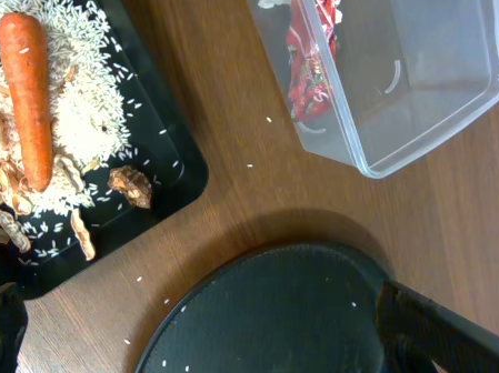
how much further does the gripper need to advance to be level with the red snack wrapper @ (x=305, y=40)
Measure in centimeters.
Approximately 21.5 cm.
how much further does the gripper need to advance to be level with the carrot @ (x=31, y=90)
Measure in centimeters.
Approximately 19.2 cm.
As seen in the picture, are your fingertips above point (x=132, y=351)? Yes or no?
Yes.
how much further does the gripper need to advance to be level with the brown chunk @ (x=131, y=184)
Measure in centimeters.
Approximately 20.0 cm.
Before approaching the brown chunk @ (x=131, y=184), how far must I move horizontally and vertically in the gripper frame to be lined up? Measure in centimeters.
In the gripper frame, pointing the fingers straight at the brown chunk @ (x=131, y=184) calls for a shift of 6.0 cm to the left and 7.1 cm down.
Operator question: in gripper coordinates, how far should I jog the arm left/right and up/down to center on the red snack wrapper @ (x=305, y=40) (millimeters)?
You'd move 76 mm to the right and 43 mm up.
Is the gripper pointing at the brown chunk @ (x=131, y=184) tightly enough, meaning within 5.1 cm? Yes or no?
No.
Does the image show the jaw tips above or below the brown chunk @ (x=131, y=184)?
The jaw tips appear below the brown chunk @ (x=131, y=184) in the image.
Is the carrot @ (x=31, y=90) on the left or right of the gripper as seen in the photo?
The answer is left.
